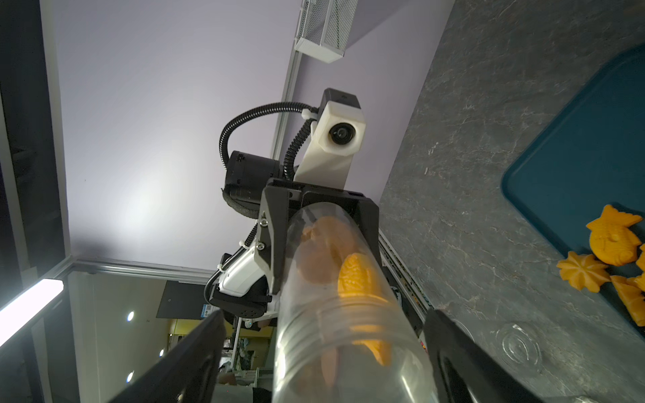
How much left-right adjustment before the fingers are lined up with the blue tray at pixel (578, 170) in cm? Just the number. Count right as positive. 33.8
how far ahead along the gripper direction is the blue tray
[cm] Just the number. 22.4
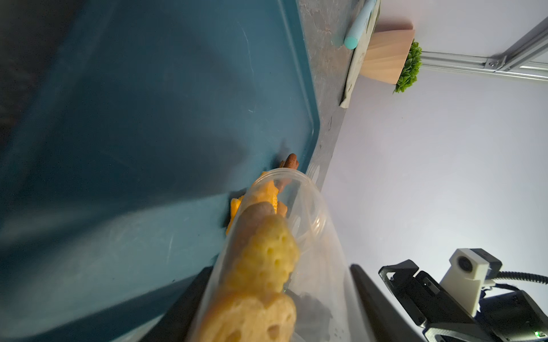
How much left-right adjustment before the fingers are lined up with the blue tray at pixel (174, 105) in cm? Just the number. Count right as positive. -5.0
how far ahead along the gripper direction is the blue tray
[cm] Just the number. 3.4
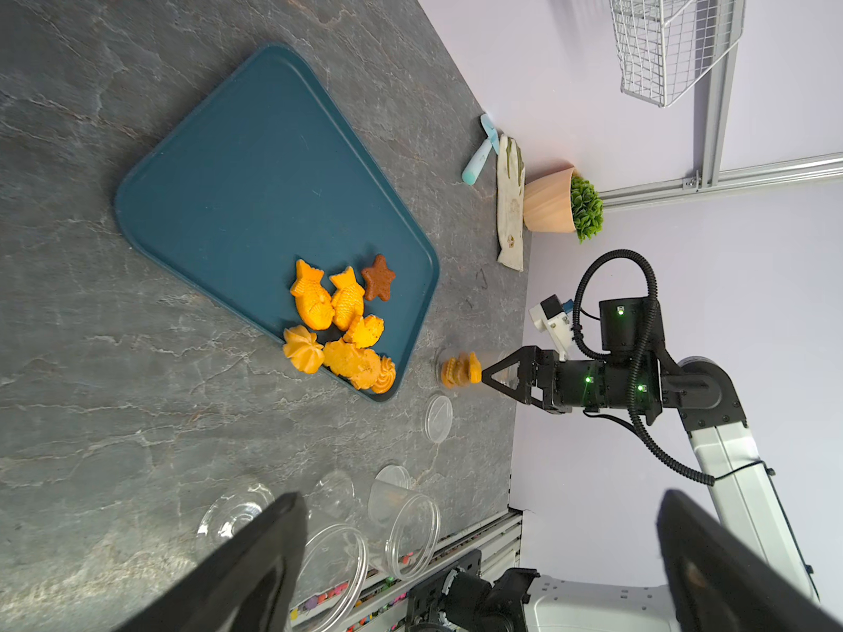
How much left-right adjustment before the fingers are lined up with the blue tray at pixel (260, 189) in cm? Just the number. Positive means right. -18.1
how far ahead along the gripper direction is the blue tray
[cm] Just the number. 25.1
